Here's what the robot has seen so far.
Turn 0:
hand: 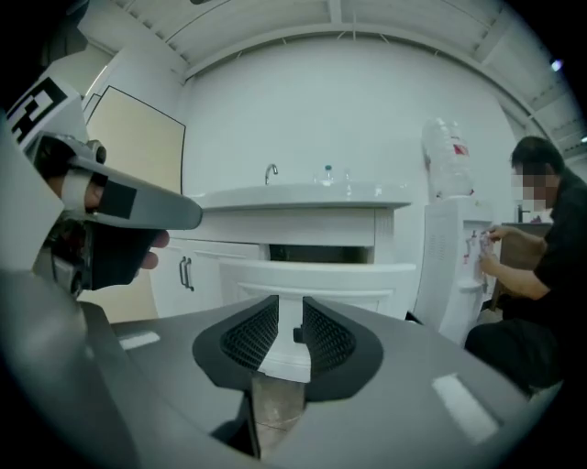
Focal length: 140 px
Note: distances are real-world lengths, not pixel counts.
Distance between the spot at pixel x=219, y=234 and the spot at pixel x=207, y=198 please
4.5in.
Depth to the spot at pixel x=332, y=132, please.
29.7in.
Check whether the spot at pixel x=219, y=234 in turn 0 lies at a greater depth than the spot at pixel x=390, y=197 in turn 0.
Yep.
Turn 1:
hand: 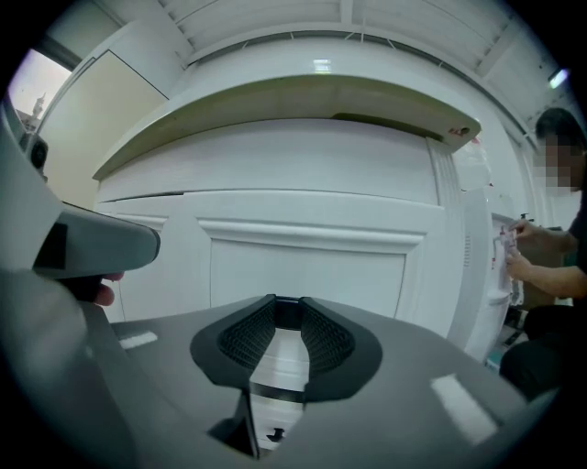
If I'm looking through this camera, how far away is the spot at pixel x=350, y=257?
5.0in.
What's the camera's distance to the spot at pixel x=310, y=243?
5.0in.
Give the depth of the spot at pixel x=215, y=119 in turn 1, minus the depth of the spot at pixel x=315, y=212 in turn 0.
-7.9in.
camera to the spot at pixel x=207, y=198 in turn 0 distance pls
13.6in.
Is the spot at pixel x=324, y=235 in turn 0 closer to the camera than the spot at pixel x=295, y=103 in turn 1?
Nope.
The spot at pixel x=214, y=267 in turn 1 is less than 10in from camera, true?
Yep.
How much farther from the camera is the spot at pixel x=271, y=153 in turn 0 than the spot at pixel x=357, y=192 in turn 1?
28.3in.
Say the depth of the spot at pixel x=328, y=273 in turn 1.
5.1in.
